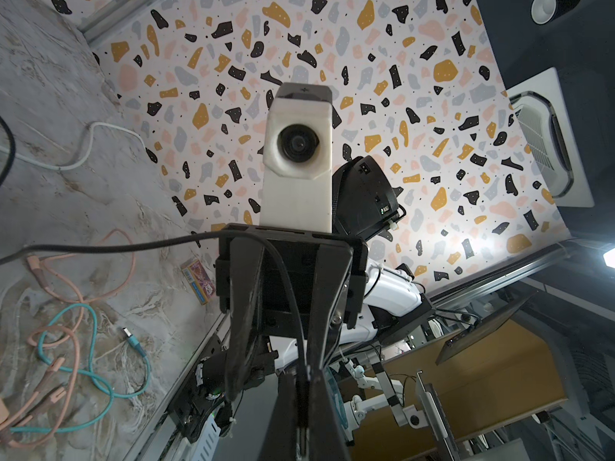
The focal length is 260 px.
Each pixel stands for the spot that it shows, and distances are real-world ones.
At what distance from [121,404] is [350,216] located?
1.152 feet

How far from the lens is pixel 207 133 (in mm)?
708

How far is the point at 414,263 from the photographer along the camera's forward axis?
0.79m

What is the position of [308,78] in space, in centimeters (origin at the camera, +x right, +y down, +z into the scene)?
(0.0, -38.5, 71.7)

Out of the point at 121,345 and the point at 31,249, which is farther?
the point at 121,345

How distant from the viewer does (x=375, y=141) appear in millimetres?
759

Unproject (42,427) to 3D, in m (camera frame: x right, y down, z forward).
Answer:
(-0.243, 0.169, 0.219)

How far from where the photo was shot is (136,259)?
0.44 metres

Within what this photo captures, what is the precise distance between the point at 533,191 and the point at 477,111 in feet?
0.88

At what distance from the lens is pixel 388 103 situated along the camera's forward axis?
2.462 feet

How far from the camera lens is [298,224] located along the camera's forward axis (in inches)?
6.37

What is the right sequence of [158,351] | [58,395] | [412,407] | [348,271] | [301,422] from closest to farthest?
1. [301,422]
2. [348,271]
3. [58,395]
4. [158,351]
5. [412,407]

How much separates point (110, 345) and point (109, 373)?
3.3cm

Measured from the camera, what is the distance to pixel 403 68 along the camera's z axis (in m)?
0.74

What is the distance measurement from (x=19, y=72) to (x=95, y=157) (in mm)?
137

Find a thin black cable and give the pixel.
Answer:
(92, 249)

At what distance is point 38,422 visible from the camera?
0.743 ft

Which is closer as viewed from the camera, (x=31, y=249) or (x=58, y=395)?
(x=58, y=395)
